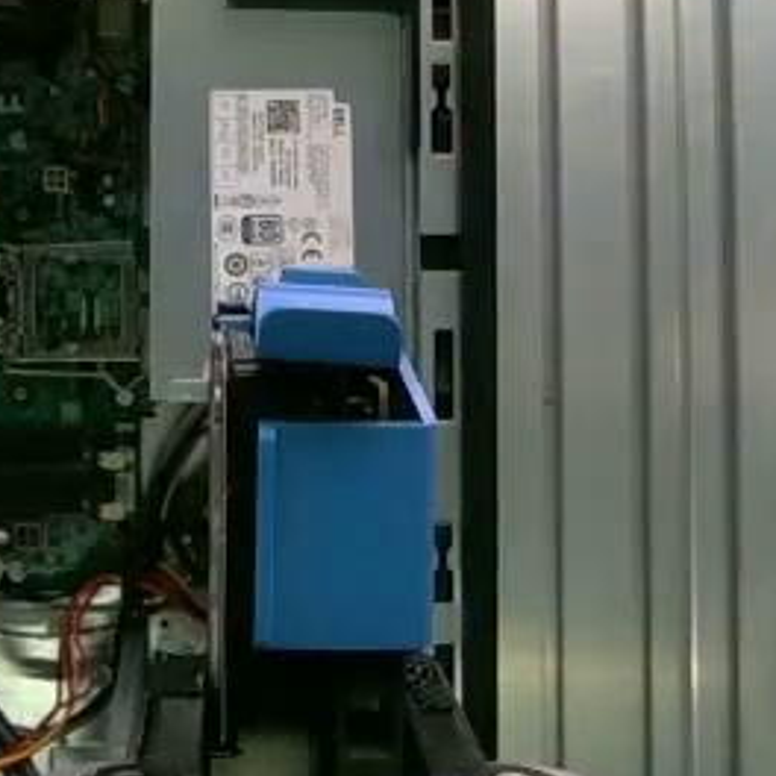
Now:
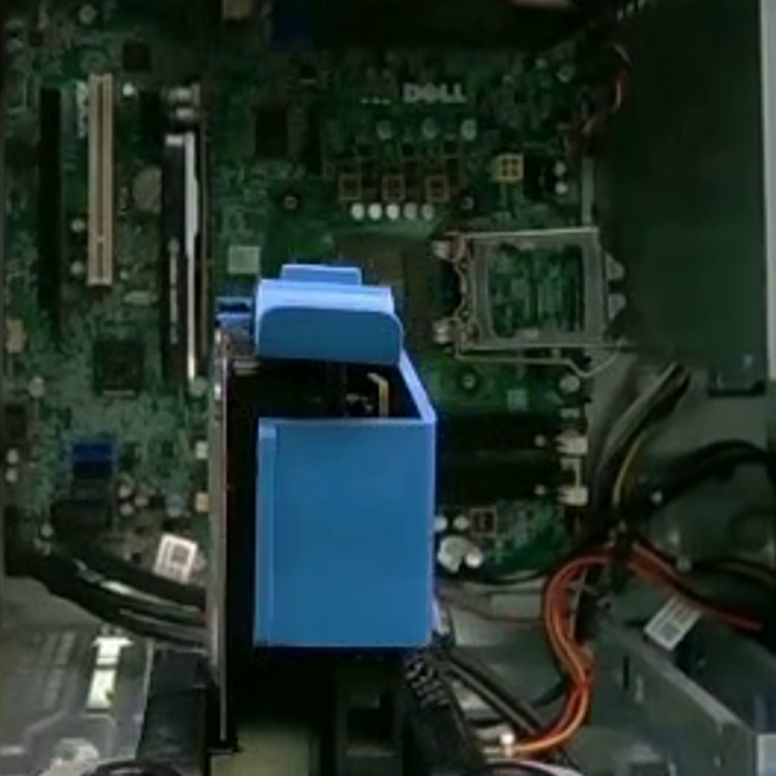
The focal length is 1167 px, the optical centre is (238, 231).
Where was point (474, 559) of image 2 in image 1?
[18, 575]
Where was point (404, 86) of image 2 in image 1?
out of view
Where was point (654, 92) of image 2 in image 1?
hidden
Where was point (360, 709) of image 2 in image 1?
on the gripper
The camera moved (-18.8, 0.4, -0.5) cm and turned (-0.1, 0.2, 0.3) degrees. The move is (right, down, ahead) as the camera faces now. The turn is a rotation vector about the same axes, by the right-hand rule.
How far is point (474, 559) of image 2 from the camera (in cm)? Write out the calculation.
Same point in image 1: (18, 575)
Lens distortion: small
Without the rotation = (18, 575) rotated by (0.1, -0.2, -0.3) degrees = (16, 574)
Disparity in x = 16 − 474 = -458 px
Pixels from centre = 16 − 238 = -222 px
Depth = (focal length × move right − pixels from centre × move ahead) / disparity = (1167 × (-18.8) − (-222) × (-0.5)) / (-458) = (-21939.6 − 111) / (-458) = -22050.6 / (-458) = 48.1 cm
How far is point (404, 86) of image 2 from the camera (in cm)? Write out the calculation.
Same point in image 1: out of view, so can't triangulate
Depth ≈ 49.2 cm
